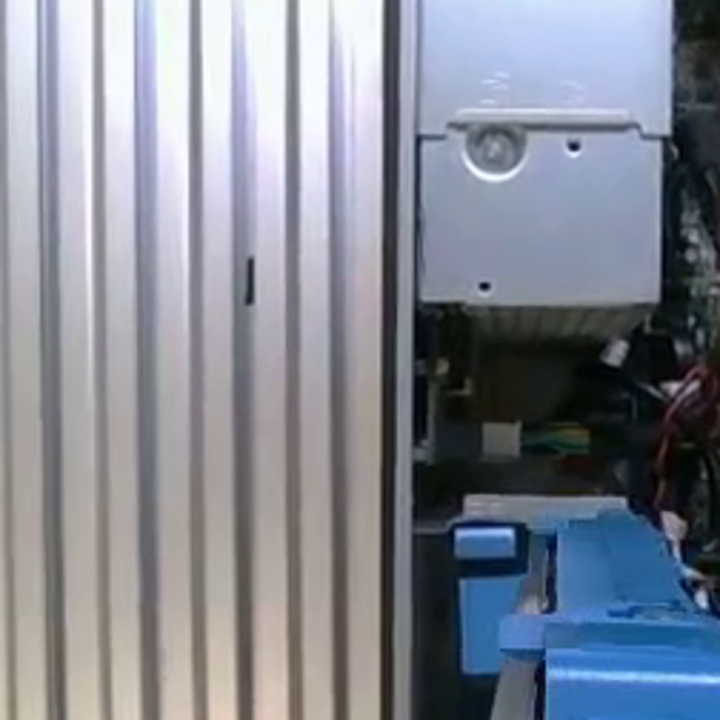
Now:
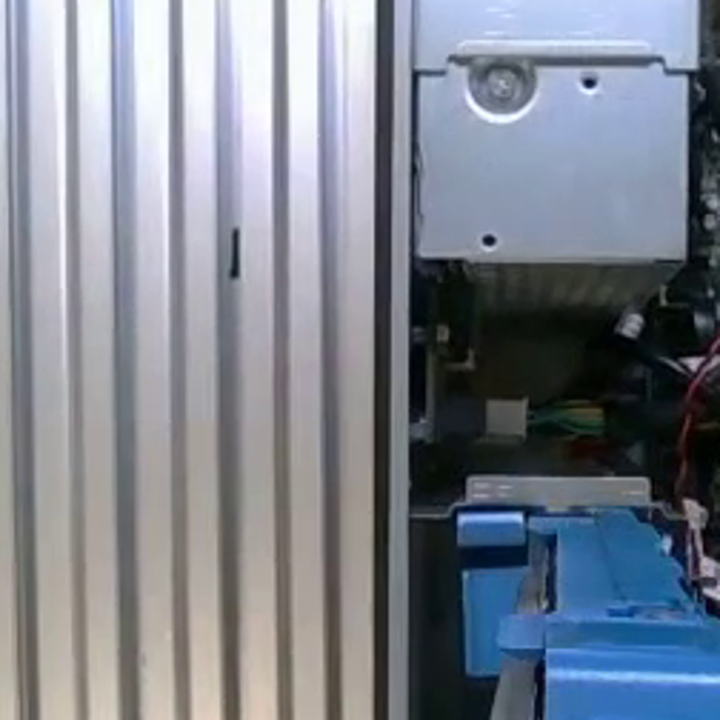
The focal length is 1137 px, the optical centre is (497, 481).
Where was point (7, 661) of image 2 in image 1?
[36, 659]
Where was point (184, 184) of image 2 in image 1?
[203, 215]
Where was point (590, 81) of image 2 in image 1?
[574, 145]
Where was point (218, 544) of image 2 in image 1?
[233, 550]
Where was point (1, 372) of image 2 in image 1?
[32, 390]
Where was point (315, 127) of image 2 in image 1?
[325, 163]
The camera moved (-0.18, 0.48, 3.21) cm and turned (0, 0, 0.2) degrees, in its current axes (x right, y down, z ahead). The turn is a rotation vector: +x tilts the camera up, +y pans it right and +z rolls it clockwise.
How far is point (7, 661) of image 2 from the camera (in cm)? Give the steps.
Same point in image 1: (36, 659)
Lens distortion: small
Without the rotation = (36, 659) rotated by (0, 0, -0.2) degrees = (37, 661)
Parallax in x = 37 − 7 = 30 px
Pixels from centre = 37 − 497 = -460 px
Depth = (focal length × move right − pixels from centre × move ahead) / parallax = (1137 × (-0.18) − (-460) × 3.21) / 30 = (-204.66 − (-1476.6)) / 30 = 1271.94 / 30 = 42.4 cm
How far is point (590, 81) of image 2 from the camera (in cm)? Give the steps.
Same point in image 1: (574, 145)
Lens distortion: small
Without the rotation = (574, 145) rotated by (0, 0, -0.2) degrees = (573, 145)
Parallax in y = 145 − 81 = 64 px
Pixels from centre = 145 − 481 = -336 px
Depth = (focal length × move down − pixels from centre × move ahead) / parallax = (1137 × 0.48 − (-336) × 3.21) / 64 = (545.76 − (-1078.56)) / 64 = 1624.32 / 64 = 25.4 cm
